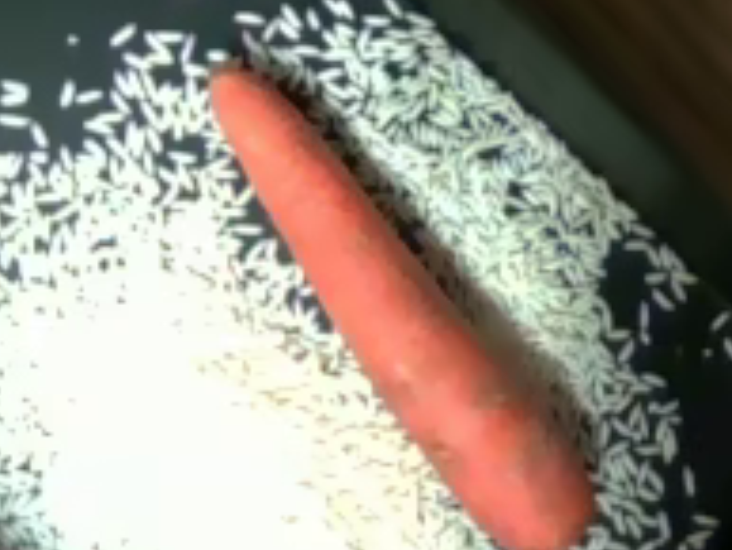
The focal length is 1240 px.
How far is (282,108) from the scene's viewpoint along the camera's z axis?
0.29 m

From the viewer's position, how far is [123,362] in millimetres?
302

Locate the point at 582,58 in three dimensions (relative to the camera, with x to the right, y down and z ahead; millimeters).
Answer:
(55, -55, 306)

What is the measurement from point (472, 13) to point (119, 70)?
0.276 feet

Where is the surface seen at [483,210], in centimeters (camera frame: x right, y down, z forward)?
(3.0, -1.6, 30.4)

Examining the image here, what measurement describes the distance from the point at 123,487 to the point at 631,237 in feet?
0.45

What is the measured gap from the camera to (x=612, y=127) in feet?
0.95

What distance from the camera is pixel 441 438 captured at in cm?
28.3

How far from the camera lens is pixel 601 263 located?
308 millimetres

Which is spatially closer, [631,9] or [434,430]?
[434,430]

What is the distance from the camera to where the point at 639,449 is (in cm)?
31.3

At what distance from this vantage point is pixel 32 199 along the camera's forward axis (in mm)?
298

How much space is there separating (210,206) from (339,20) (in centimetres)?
5.4

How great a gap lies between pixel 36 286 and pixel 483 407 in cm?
10.8

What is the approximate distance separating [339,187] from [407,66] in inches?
1.50

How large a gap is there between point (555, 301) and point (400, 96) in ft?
0.21

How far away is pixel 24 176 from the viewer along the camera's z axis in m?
0.30

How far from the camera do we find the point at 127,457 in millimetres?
304

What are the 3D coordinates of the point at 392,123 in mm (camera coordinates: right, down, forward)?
(7, -37, 302)
